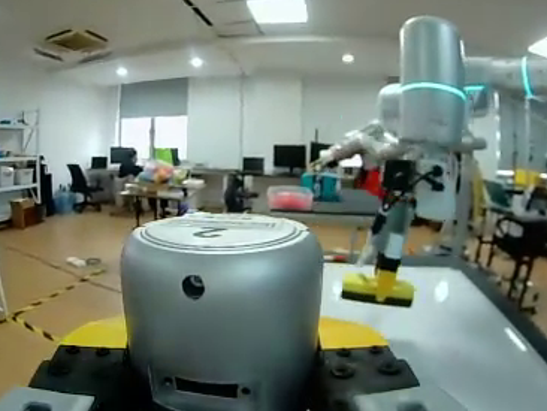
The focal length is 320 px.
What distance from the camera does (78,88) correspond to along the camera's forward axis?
448.9 centimetres

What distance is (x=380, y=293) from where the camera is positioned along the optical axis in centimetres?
40.7

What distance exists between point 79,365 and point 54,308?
7.259 ft

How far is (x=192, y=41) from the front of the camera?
3742mm

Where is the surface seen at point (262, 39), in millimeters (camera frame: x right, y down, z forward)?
(-95, -2128, 3684)

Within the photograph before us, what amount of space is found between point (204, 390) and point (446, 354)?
455 millimetres

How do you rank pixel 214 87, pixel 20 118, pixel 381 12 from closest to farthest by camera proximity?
pixel 381 12 → pixel 20 118 → pixel 214 87

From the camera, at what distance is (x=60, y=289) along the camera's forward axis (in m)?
1.94

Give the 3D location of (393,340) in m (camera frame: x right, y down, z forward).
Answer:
(0.192, 0.210, 0.439)

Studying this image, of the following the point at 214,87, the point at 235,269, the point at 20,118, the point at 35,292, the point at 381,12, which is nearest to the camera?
the point at 235,269

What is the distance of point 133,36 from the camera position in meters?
3.41

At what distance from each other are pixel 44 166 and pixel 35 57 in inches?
69.28

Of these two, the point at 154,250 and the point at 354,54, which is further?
the point at 354,54

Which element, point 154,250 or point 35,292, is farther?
point 35,292

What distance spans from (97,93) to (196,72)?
196.2cm

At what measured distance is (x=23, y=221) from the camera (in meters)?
3.22

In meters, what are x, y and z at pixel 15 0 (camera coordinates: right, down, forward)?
(-2.441, -1.985, 1.800)

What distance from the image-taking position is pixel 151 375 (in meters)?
0.07

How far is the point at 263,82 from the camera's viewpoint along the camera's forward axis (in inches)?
188.78

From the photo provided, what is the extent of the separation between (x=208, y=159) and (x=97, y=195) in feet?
6.81

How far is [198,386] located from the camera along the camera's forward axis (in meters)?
0.07

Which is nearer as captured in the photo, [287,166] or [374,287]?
[374,287]

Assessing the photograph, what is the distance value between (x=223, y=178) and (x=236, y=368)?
16.419 ft
